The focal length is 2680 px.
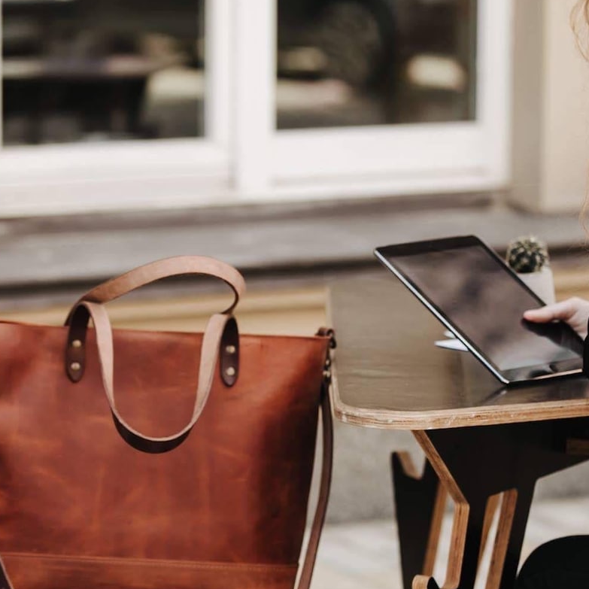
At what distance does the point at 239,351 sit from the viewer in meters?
3.91

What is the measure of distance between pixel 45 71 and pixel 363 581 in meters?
2.24

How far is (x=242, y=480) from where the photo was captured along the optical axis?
3.97m

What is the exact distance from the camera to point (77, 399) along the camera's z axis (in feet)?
12.7

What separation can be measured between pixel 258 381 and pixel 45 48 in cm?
490

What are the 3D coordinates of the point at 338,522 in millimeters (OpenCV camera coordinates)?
(136, 696, 8180)

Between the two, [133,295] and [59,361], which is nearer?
[59,361]

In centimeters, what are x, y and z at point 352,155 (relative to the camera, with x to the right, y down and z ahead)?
(19, -45, 861)

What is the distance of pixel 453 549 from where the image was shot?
393cm

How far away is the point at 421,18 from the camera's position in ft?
30.1

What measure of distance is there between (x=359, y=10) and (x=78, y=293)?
2.47 metres

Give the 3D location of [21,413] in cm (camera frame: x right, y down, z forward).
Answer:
(-39, 17, 385)

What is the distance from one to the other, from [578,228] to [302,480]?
14.6ft

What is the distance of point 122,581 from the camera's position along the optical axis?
395 cm

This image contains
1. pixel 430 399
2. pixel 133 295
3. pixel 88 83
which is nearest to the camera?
pixel 430 399

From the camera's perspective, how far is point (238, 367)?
3.91m

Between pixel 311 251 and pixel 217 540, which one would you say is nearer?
pixel 217 540

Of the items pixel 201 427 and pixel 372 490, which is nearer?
pixel 201 427

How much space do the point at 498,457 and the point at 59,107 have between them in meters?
4.70

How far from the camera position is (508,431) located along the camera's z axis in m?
3.92

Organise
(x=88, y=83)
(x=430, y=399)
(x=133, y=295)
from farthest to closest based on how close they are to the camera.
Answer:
(x=88, y=83)
(x=133, y=295)
(x=430, y=399)

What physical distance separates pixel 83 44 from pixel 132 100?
0.47 meters

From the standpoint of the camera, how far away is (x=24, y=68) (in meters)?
8.35
